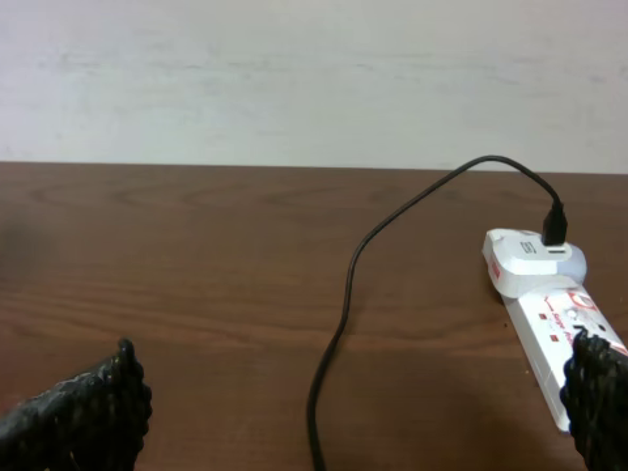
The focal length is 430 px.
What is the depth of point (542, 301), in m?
0.317
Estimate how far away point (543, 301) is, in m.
0.317
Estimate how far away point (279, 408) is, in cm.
27.6
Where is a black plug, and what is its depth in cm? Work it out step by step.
Position in the image: (554, 236)
Edges: (553, 244), (557, 203)
Apparent size = sqrt((557 - 553)^2 + (244 - 203)^2) = 41 px
Real size: about 3.3 cm
Depth = focal length * real size / apparent size = 430 * 3.3 / 41 = 34.6 cm
